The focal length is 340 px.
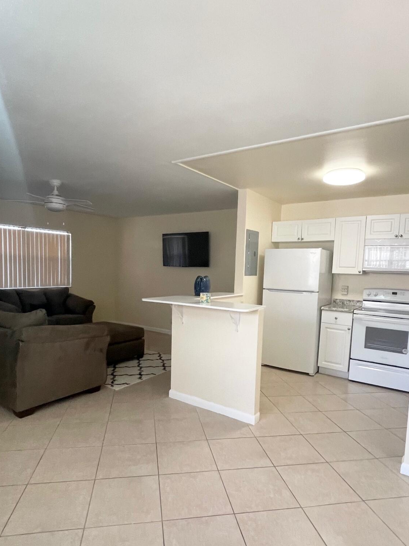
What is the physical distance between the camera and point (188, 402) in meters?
3.23

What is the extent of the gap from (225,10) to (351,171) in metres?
2.07

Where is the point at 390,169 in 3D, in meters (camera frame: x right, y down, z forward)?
(1.72, -0.95, 3.26)

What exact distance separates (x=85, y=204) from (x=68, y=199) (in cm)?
39

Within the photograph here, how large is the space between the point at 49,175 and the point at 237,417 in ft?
10.9

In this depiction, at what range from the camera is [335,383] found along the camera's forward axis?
3.91 meters

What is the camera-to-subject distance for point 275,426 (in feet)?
9.18

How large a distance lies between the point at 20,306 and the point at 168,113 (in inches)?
167

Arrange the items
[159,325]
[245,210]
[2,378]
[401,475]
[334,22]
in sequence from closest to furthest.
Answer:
1. [334,22]
2. [401,475]
3. [2,378]
4. [245,210]
5. [159,325]

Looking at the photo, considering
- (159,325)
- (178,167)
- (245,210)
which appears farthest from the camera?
(159,325)

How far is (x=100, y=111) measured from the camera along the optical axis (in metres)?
2.27

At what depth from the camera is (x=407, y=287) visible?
4.21 m

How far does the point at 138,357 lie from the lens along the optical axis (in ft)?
15.5

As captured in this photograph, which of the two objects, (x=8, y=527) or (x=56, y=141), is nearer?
(x=8, y=527)

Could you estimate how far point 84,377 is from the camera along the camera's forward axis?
3.22 meters

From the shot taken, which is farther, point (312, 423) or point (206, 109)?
point (312, 423)

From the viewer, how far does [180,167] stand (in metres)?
3.46

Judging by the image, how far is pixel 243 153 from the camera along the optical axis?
296 cm

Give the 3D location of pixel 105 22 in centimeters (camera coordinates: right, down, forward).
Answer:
(-41, -102, 149)

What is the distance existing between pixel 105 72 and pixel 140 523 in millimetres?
2354

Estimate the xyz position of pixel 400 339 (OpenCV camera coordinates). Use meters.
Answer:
(2.14, 0.74, 3.66)

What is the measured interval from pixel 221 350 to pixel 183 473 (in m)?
1.17

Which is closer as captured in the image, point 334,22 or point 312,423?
point 334,22
